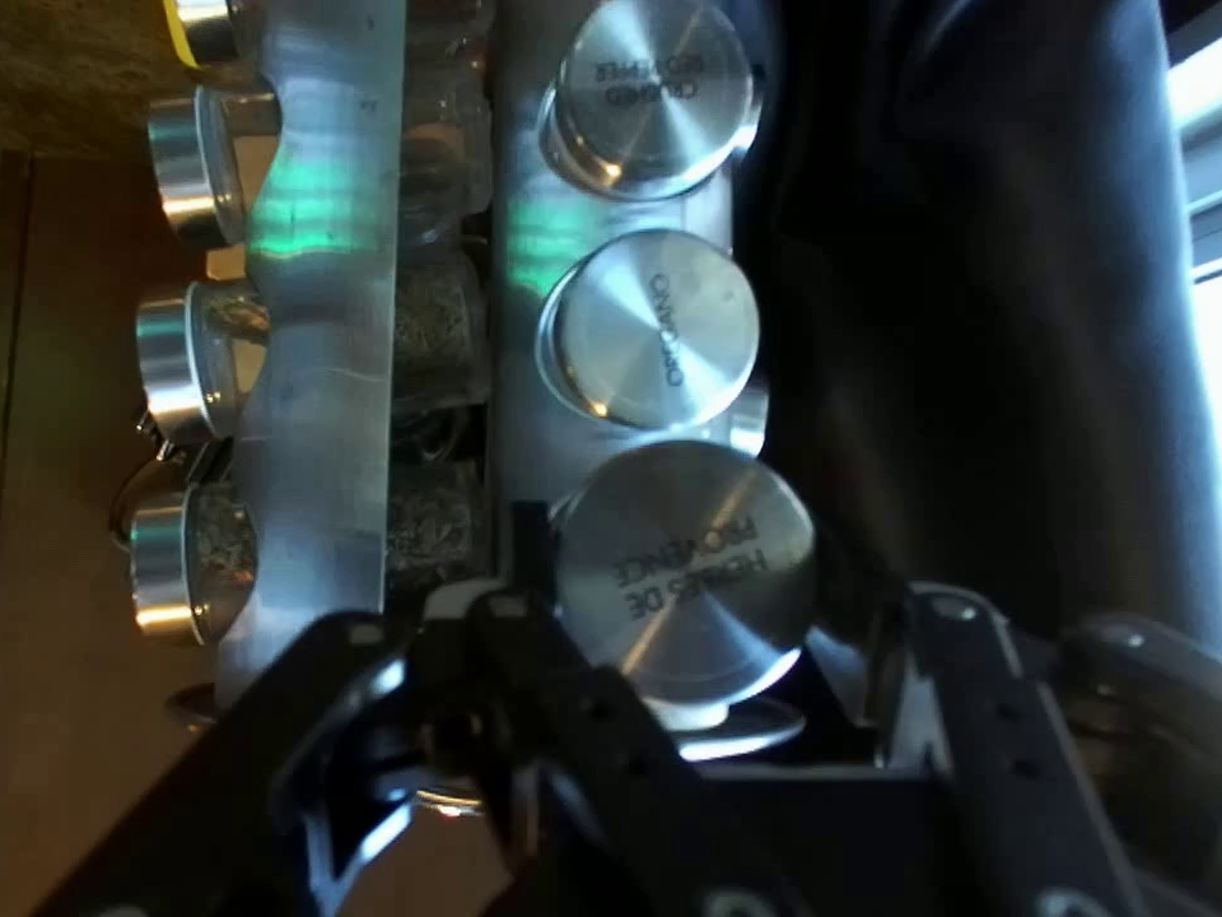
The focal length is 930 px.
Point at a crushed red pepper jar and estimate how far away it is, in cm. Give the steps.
Pixel: (658, 82)
Opposite edges: (549, 100), (752, 100)
Apparent span = 752 - 549 = 203 px
True span ~ 4.8 cm
Depth = focal length * true span / apparent span = 930 * 4.8 / 203 = 22.0 cm
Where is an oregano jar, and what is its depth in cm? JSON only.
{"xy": [658, 329], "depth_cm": 20.6}
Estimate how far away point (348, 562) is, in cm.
22.9
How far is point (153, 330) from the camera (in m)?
0.246
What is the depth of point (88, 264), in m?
0.667
